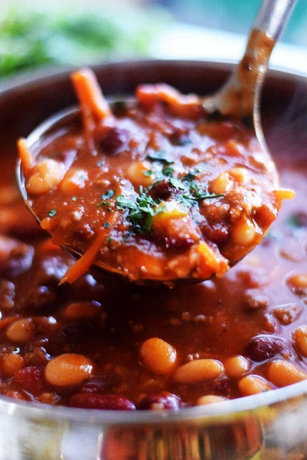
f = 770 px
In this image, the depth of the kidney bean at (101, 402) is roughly 201mm.
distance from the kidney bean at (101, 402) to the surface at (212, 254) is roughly 49mm
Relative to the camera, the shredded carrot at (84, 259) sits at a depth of 210mm.
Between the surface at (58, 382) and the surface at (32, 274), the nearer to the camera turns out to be the surface at (58, 382).
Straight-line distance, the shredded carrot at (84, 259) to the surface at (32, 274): 43mm.
